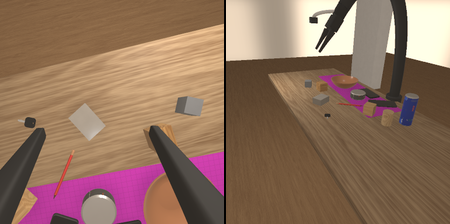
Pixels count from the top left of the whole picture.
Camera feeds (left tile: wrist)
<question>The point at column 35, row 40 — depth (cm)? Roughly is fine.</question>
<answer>The camera is 98 centimeters from the point at column 35, row 40.</answer>
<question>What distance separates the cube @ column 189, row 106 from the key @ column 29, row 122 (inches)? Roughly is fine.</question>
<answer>I'd say 15 inches.</answer>
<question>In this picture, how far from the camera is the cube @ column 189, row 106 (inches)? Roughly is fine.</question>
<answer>Roughly 14 inches from the viewpoint.</answer>
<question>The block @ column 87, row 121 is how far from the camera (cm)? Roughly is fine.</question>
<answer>33 centimeters, roughly.</answer>
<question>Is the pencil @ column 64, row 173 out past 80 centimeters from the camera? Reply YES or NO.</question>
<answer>NO.</answer>
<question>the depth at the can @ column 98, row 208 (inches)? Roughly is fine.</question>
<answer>Estimated at 13 inches.</answer>
